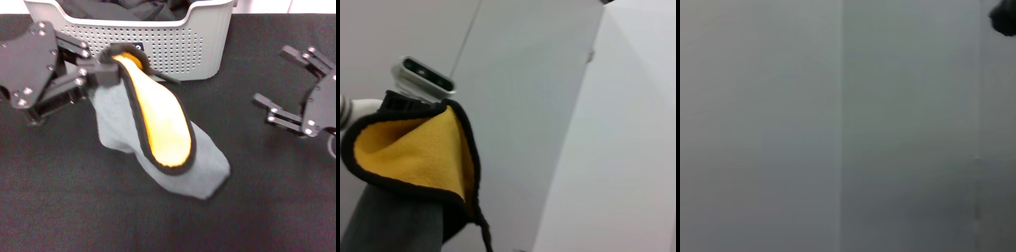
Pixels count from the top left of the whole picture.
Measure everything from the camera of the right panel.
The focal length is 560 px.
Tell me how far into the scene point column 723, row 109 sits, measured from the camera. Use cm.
I'd say 85.1 cm.

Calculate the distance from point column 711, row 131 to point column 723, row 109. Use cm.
approx 3.9 cm

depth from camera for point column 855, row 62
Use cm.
About 141.8 cm from the camera.

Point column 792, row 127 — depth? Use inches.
Around 34.3 in.

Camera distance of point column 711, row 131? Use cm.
It's 84.7 cm away.

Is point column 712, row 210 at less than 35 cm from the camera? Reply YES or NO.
NO.

